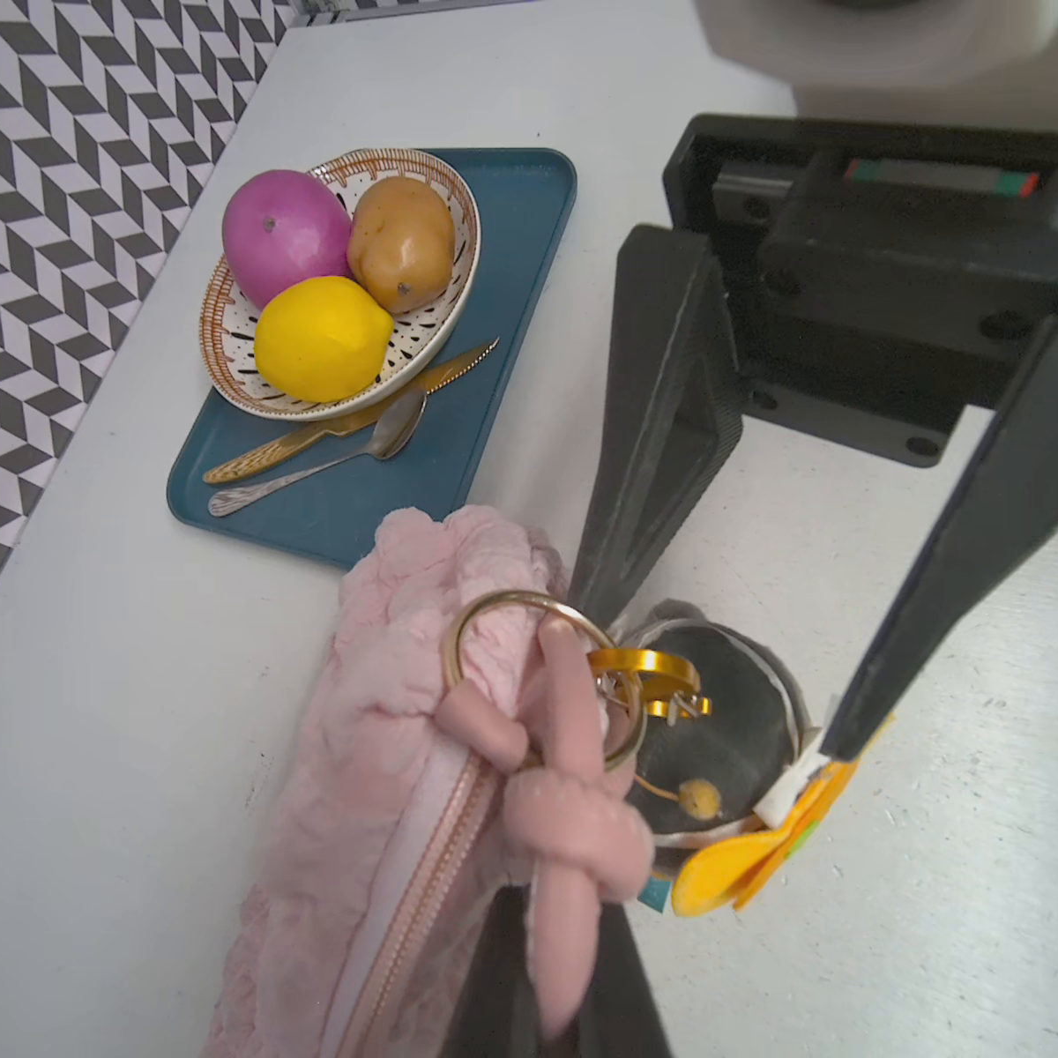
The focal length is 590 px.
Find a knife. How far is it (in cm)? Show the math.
Pixel: (264, 457)
Edges: (208, 482), (482, 359)
Size in pixels = sqrt((482 - 208)^2 + (482 - 359)^2) = 300 px
Actual size ≈ 19.6 cm
Depth = focal length * actual size / size in pixels = 590 * 19.6 / 300 = 38.5 cm
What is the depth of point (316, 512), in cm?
36.3
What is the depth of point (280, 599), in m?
0.355
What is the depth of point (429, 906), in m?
0.095
